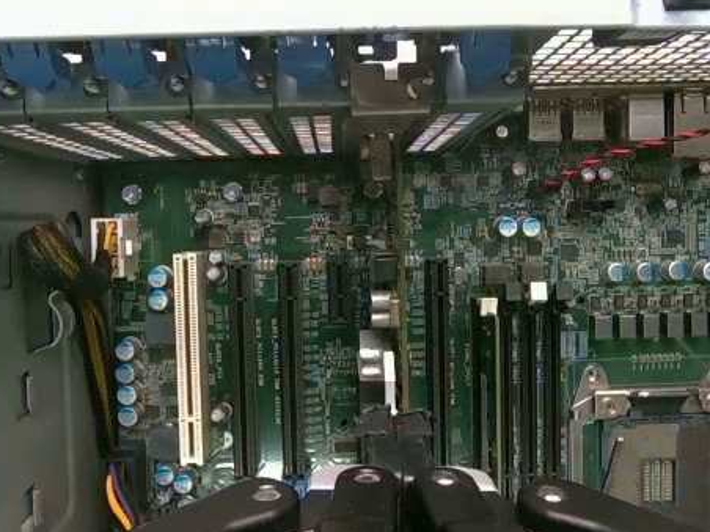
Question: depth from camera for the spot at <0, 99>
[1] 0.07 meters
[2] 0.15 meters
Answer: 2

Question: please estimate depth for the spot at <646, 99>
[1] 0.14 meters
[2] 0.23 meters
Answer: 2

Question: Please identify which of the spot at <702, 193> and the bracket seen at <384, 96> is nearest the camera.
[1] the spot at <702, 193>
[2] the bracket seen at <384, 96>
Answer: 2

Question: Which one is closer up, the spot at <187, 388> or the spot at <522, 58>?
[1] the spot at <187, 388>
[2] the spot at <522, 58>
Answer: 2

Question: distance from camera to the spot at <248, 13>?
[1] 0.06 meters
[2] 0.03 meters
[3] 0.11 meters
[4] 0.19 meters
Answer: 3

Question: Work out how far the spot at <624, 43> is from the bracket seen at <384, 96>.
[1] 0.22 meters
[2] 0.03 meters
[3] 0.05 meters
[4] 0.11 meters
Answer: 3

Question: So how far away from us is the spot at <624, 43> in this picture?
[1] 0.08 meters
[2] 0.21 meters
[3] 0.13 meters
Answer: 3

